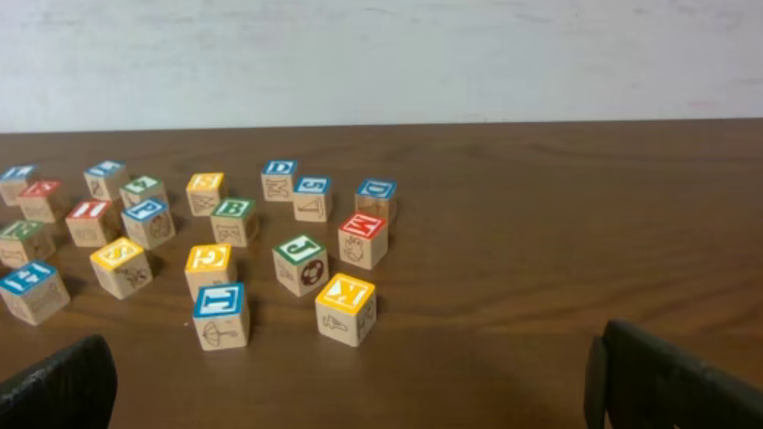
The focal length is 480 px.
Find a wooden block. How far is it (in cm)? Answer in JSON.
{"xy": [299, 254], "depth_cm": 34.6}
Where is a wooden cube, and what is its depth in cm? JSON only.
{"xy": [221, 309], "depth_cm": 30.2}
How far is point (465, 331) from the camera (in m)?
0.317
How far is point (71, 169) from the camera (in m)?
0.552
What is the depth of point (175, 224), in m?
0.443
